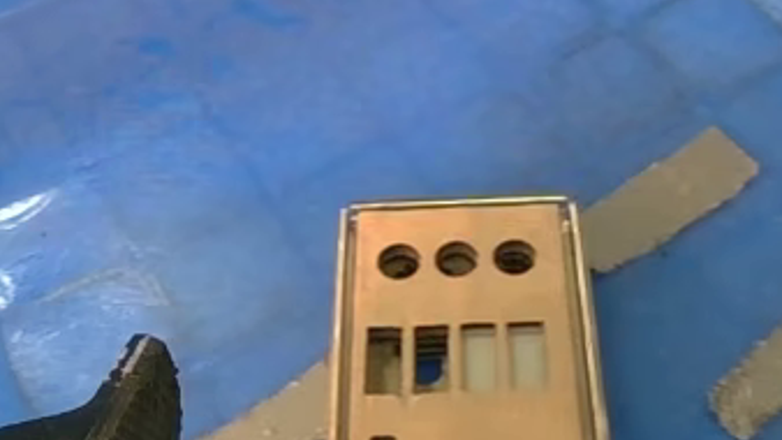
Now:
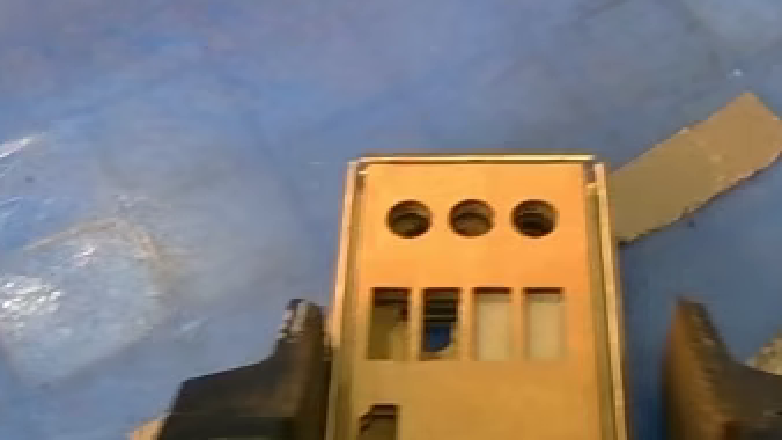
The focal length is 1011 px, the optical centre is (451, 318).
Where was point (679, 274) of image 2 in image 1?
[654, 301]
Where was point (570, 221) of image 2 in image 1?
[547, 258]
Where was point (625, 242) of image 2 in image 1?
[603, 273]
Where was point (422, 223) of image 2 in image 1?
[411, 265]
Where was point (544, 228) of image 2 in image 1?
[524, 265]
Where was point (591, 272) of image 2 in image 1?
[568, 305]
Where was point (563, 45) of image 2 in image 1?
[539, 88]
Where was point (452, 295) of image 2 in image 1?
[441, 331]
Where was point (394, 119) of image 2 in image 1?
[383, 164]
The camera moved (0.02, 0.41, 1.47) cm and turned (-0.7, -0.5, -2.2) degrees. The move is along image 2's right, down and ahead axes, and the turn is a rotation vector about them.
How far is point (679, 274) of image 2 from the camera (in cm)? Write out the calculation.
Same point in image 1: (654, 301)
Lens distortion: small
Without the rotation = (654, 301) rotated by (0.7, 0.5, 2.2) degrees = (664, 297)
Parallax in y = 297 − 274 = 23 px
Pixels from centre = 297 − 318 = -21 px
Depth = (focal length × move down − pixels from centre × move ahead) ÷ parallax = (1011 × 0.41 − (-21) × 1.47) ÷ 23 = (414.51 − (-30.87)) ÷ 23 = 445.38 ÷ 23 = 19.4 cm
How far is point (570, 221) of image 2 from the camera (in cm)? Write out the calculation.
Same point in image 1: (547, 258)
Lens distortion: small
Without the rotation = (547, 258) rotated by (0.7, 0.5, 2.2) degrees = (558, 249)
Parallax in y = 249 − 221 = 28 px
Pixels from centre = 249 − 318 = -69 px
Depth = (focal length × move down − pixels from centre × move ahead) ÷ parallax = (1011 × 0.41 − (-69) × 1.47) ÷ 28 = (414.51 − (-101.43)) ÷ 28 = 515.94 ÷ 28 = 18.4 cm
